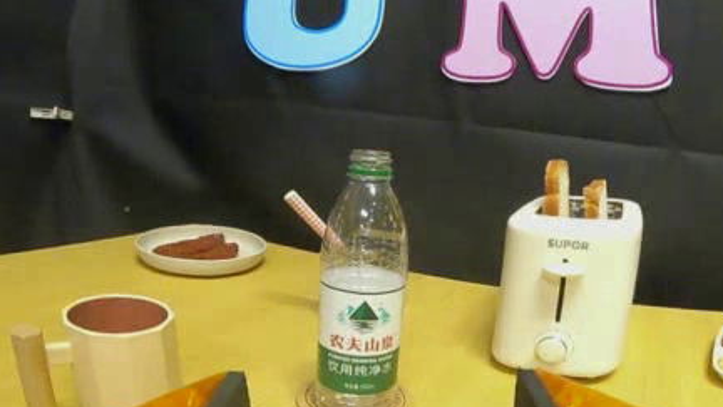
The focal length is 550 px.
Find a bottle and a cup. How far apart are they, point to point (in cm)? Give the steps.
Bottle: pixel (353, 396), depth ≈ 36.0 cm
Cup: pixel (124, 315), depth ≈ 33.7 cm
Gap across the image ≈ 17.4 cm
Depth gap = 36.0 − 33.7 = 2.3 cm
Straight-line distance = √(gap across the image² + depth gap²) = √(17.4² + 2.3²) = 17.6 cm
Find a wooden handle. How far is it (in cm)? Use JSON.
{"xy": [27, 337], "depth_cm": 26.4}
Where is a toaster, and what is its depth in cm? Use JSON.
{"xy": [569, 262], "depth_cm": 42.2}
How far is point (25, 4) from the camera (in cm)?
105.0
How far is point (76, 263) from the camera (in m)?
0.672
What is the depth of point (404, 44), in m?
0.863
